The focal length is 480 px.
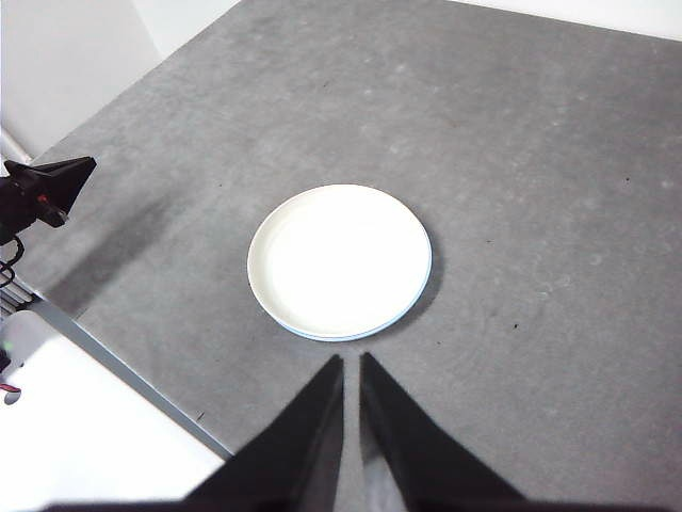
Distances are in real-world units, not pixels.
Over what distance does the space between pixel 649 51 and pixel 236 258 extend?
64.5 cm

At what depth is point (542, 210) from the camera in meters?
0.558

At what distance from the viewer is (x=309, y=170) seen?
66.5 centimetres

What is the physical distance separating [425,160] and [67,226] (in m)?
0.505

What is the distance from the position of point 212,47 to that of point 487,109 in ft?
1.723

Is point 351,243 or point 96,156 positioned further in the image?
point 96,156

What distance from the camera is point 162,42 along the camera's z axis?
1.372 metres

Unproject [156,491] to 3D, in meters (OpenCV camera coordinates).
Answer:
(-0.180, 0.221, 0.450)

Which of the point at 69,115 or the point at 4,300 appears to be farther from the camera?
the point at 69,115

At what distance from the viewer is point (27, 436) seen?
50.1 centimetres

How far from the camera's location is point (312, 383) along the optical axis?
0.104m

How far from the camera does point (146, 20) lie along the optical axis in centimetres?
134.2

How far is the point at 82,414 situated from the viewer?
50.8cm

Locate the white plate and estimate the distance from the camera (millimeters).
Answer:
[339, 259], 553 millimeters

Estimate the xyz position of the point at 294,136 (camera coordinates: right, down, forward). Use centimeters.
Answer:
(-8.1, -17.5, 70.9)

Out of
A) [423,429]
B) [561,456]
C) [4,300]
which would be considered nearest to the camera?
[423,429]

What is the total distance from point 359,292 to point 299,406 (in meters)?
0.432

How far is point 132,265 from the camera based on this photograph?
61.7 cm
